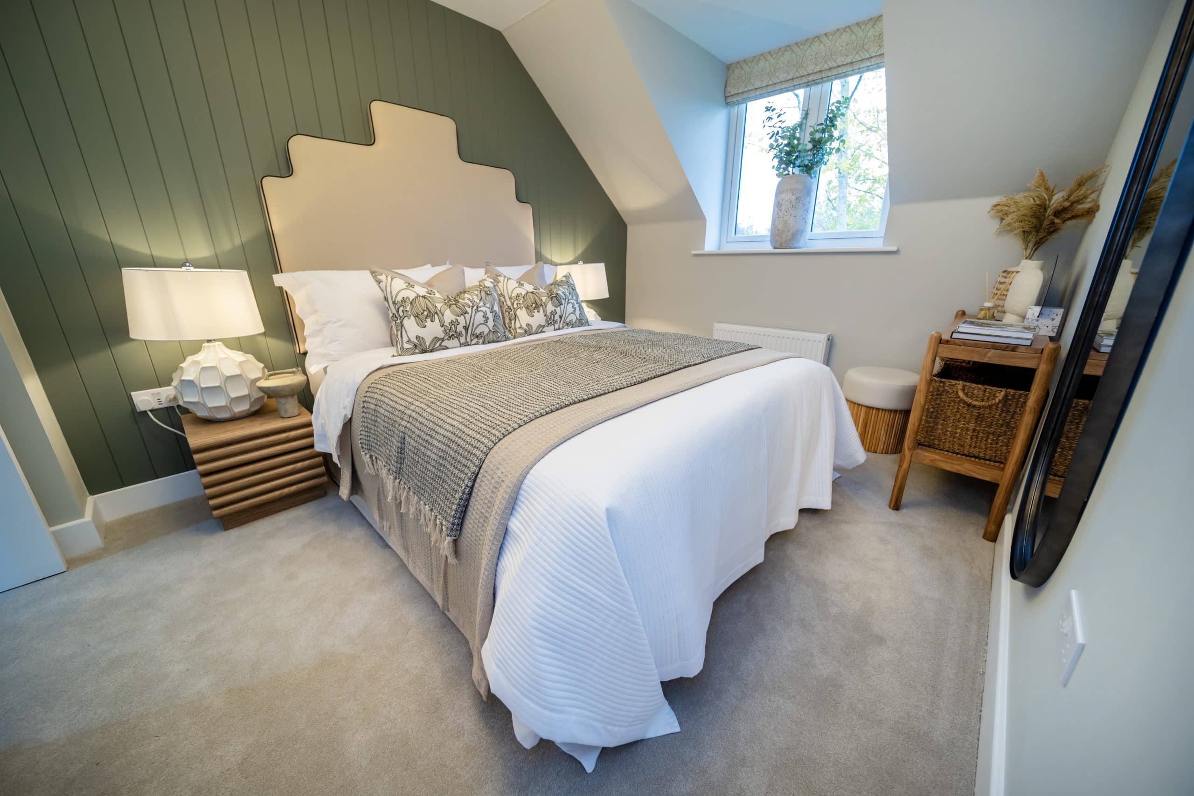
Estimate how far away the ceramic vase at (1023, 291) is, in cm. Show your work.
Opposite edges: (1034, 260), (1013, 322)
Actual size ≈ 28.8 cm
Apparent size = √((1034 − 1013)² + (322 − 260)²) = 65 px
Focal length ≈ 430 px
Depth = focal length × actual size / apparent size = 430 × 28.8 / 65 = 190.5 cm
